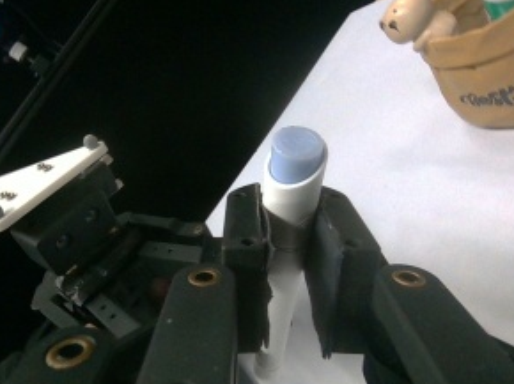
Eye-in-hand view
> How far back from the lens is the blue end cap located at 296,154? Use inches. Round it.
The depth is 3 inches.
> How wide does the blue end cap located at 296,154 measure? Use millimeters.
Close to 12 millimeters.
